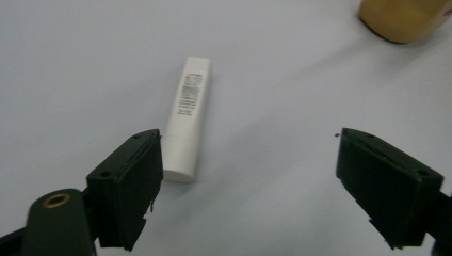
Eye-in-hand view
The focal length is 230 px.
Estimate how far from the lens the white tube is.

~0.139 meters

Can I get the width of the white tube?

~0.019 meters

